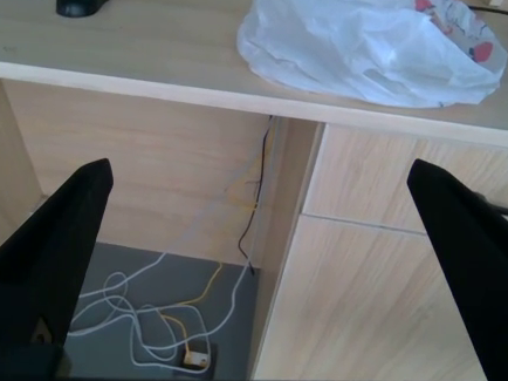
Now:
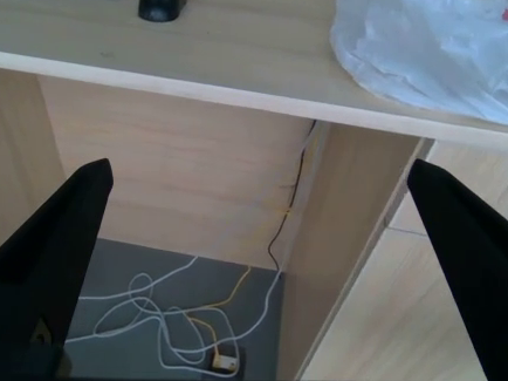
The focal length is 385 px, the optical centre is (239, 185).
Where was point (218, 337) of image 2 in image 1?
[189, 333]
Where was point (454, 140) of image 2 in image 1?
[344, 122]
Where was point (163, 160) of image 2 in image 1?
[128, 158]
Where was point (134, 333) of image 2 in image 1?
[106, 331]
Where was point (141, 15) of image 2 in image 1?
[58, 11]
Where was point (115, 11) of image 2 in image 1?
[37, 8]
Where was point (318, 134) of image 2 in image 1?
[275, 127]
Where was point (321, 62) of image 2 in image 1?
[225, 51]
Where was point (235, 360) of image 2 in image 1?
[206, 356]
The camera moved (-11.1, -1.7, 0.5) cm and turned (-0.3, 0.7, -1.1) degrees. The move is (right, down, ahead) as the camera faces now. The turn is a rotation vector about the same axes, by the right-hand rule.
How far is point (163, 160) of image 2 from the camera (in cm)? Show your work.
Match in image 1: (128, 158)
Lens distortion: small
Without the rotation = (128, 158) rotated by (0.3, -0.7, 1.1) degrees = (123, 154)
Parallax in x = 123 − 163 = -40 px
Pixels from centre = 123 − 239 = -116 px
Depth = (focal length × move right − pixels from centre × move ahead) / parallax = (385 × (-11.1) − (-116) × 0.5) / (-40) = (-4273.5 − (-58)) / (-40) = -4215.5 / (-40) = 105.4 cm
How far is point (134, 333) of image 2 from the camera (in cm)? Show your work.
Match in image 1: (106, 331)
Lens distortion: small
Without the rotation = (106, 331) rotated by (0.3, -0.7, 1.1) degrees = (98, 327)
Parallax in x = 98 − 134 = -36 px
Pixels from centre = 98 − 239 = -141 px
Depth = (focal length × move right − pixels from centre × move ahead) / parallax = (385 × (-11.1) − (-141) × 0.5) / (-36) = (-4273.5 − (-70.5)) / (-36) = -4203 / (-36) = 116.8 cm
